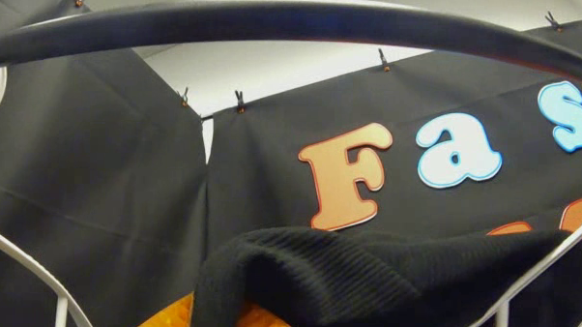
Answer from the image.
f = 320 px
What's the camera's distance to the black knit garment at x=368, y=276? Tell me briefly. About 0.137 m.
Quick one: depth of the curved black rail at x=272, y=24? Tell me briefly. Roughly 0.096 m.
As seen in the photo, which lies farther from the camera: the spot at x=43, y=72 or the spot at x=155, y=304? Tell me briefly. The farther one is the spot at x=155, y=304.
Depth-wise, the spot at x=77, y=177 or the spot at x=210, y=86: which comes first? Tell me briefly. The spot at x=77, y=177 is nearer the lens.
